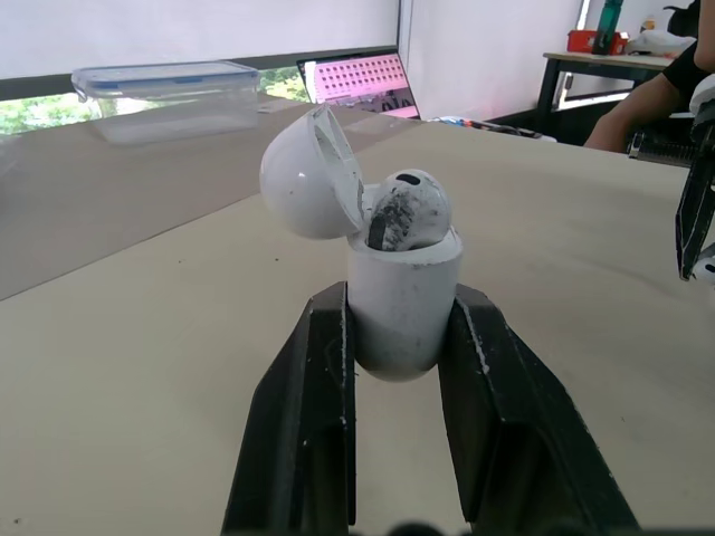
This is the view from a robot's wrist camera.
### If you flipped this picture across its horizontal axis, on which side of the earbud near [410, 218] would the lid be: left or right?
left

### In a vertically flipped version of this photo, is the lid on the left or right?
left

